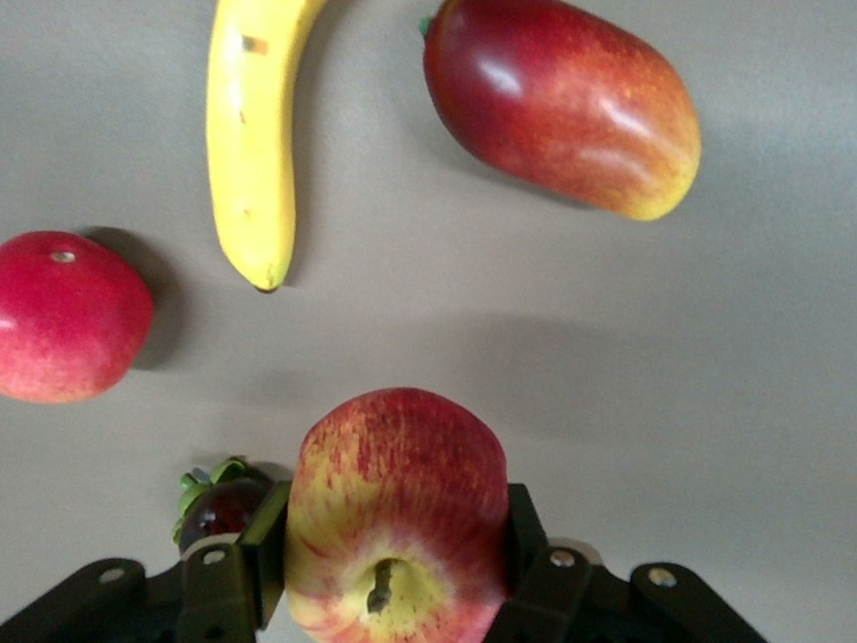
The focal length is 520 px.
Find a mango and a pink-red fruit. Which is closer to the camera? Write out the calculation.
Mango: pixel (563, 102), depth ≈ 18.3 cm
Pink-red fruit: pixel (64, 316), depth ≈ 21.7 cm
Comparison: 18.3 < 21.7
Answer: mango
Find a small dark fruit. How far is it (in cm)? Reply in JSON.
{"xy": [218, 509], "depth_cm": 28.1}
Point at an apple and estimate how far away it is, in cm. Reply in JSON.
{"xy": [397, 515], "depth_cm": 12.7}
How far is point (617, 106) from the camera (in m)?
0.184
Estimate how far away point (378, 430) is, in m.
0.142
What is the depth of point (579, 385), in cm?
28.5
